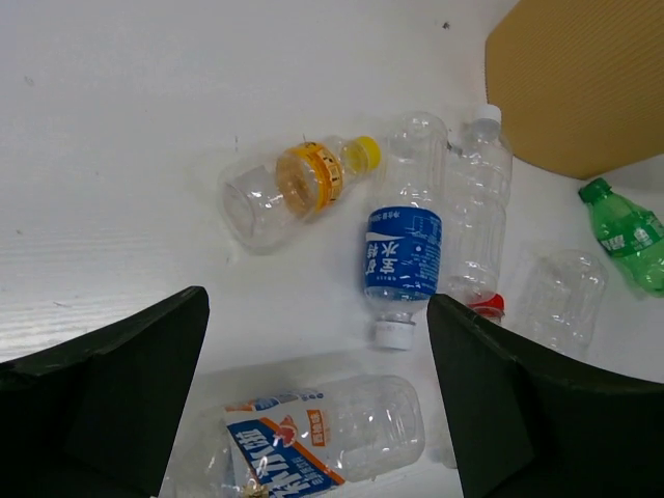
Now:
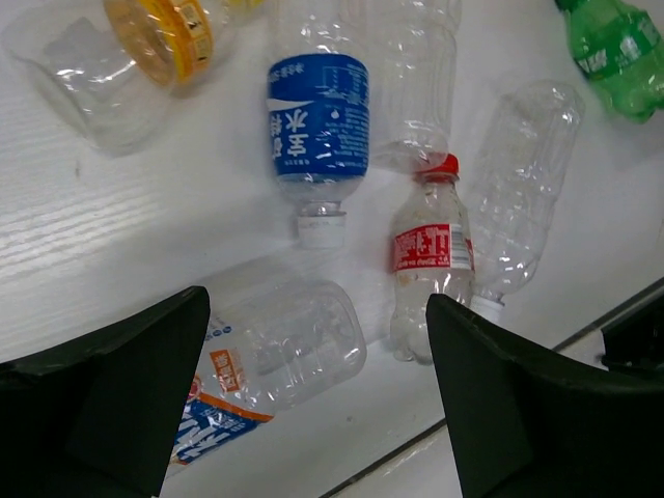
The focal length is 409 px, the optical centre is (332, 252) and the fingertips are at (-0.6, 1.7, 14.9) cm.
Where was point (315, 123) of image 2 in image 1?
[403, 252]
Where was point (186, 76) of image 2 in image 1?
[320, 209]
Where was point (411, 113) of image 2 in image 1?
[470, 257]
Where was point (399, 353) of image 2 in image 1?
[448, 462]
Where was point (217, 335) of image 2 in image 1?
[312, 398]
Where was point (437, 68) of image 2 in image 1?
[491, 229]
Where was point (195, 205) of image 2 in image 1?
[300, 300]
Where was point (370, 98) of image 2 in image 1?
[442, 241]
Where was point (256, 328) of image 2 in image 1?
[342, 399]
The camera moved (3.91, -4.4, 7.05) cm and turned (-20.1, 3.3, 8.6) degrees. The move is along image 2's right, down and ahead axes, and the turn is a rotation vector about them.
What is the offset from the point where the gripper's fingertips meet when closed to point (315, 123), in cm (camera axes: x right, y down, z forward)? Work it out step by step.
Match in image 1: (403, 252)
Lens distortion: small
Without the rotation = (403, 252) rotated by (20.1, -3.3, -8.6) degrees = (371, 94)
Disparity in x = 371 - 315 = 56 px
Pixels from centre = 371 - 332 = 39 px
Depth = (focal length * move right - pixels from centre * move ahead) / disparity = (409 * 3.91 - 39 * 7.05) / 56 = (1599.19 - 274.95) / 56 = 1324.24 / 56 = 23.6 cm
Right of the camera = (x - centre x) * depth / focal length = (315 - 332) * 23.6 / 409 = -1.0 cm
Down from the camera = (y - centre y) * depth / focal length = (123 - 252) * 23.6 / 409 = -7.4 cm
Offset = (right, down, depth) - fingertips = (-1.0, -7.4, 23.6) - (-0.6, 1.7, 14.9) = (-0.4, -9.1, 8.7) cm
Would closing now pinch that exact spot? no
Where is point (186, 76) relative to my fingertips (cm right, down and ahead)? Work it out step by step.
Match in image 1: (320, 209)
Lens distortion: small
Without the rotation = (320, 209) rotated by (20.1, -3.3, -8.6) degrees = (275, 56)
Disparity in x = 275 - 186 = 89 px
Pixels from centre = 275 - 332 = -57 px
Depth = (focal length * move right - pixels from centre * move ahead) / disparity = (409 * 3.91 - (-57) * 7.05) / 89 = (1599.19 - (-401.85)) / 89 = 2001.04 / 89 = 22.5 cm
Right of the camera = (x - centre x) * depth / focal length = (186 - 332) * 22.5 / 409 = -8.0 cm
Down from the camera = (y - centre y) * depth / focal length = (76 - 252) * 22.5 / 409 = -9.7 cm
Offset = (right, down, depth) - fingertips = (-8.0, -9.7, 22.5) - (-0.6, 1.7, 14.9) = (-7.4, -11.4, 7.6) cm
Would closing now pinch that exact spot? no
